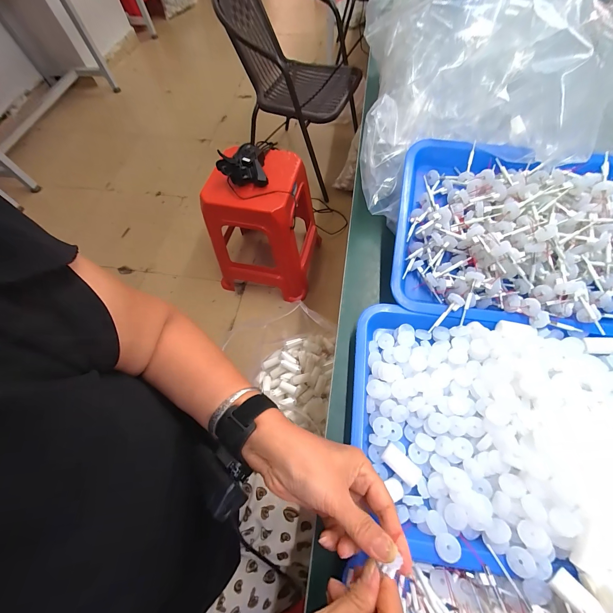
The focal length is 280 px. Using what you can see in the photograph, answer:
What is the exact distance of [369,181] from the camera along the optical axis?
1.442 ft

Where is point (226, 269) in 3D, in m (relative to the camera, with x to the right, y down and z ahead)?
(-0.325, -0.149, 1.151)

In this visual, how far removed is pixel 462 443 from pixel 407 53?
0.61 meters

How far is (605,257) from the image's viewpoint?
348mm

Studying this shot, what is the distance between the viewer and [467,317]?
0.36m

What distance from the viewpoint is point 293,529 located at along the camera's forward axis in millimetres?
383

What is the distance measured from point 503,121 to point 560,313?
0.29 m

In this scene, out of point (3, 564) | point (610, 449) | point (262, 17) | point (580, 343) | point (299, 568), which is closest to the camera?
point (3, 564)

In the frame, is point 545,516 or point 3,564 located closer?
point 3,564

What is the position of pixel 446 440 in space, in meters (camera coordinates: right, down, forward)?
(0.154, 0.147, 0.311)

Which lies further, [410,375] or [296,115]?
[296,115]

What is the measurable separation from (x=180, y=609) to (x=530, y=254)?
1.899 feet

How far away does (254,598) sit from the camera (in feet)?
1.31

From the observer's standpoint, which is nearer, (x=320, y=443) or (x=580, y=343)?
(x=320, y=443)

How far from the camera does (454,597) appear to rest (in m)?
0.26

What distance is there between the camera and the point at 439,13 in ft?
1.49

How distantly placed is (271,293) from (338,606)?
1.14 m

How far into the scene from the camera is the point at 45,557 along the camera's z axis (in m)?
0.19

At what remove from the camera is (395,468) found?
0.30 meters

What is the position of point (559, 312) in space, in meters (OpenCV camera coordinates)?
(0.310, 0.007, 0.348)

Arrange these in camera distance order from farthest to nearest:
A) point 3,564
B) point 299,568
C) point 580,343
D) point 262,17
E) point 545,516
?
1. point 262,17
2. point 299,568
3. point 580,343
4. point 545,516
5. point 3,564

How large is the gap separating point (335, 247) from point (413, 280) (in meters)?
1.00

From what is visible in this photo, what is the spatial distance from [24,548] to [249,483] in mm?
263
